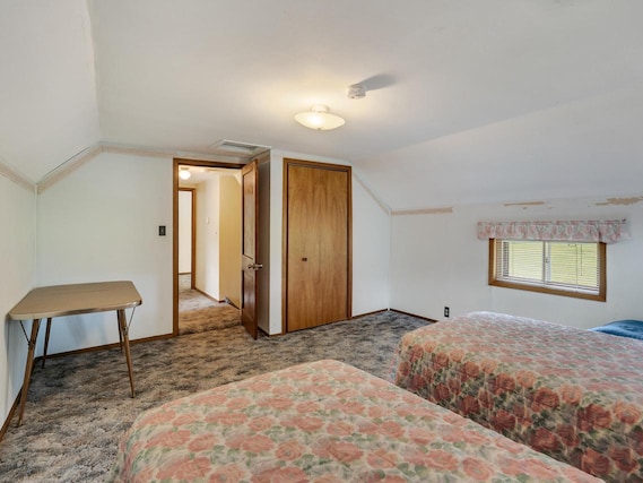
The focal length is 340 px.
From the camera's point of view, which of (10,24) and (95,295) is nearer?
(10,24)

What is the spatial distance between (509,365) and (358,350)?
6.49ft

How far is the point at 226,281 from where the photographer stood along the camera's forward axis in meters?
5.53

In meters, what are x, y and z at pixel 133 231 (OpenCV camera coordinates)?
(-1.95, -0.11, 3.63)

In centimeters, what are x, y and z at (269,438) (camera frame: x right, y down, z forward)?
(-15, 59, 103)

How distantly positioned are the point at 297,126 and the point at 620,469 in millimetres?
2810

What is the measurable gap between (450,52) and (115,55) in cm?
167

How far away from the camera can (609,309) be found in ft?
9.71

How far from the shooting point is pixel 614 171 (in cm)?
268

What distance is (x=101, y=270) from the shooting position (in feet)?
11.4

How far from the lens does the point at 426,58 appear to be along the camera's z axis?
1705mm

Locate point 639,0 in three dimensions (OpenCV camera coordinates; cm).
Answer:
(119, -90, 123)

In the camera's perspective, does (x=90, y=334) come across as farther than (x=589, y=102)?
Yes

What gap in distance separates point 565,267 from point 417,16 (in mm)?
3088

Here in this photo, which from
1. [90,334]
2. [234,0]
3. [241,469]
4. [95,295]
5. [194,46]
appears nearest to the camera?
[241,469]

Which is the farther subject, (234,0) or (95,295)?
(95,295)

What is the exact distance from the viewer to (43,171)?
286 centimetres

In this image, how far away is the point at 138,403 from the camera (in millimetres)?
2445

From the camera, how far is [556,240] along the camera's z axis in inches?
127

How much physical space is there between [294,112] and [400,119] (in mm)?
827

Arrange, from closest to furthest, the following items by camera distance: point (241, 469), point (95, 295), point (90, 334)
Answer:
1. point (241, 469)
2. point (95, 295)
3. point (90, 334)

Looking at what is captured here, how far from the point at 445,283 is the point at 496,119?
7.44ft

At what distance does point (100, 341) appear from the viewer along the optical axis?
3.47 m
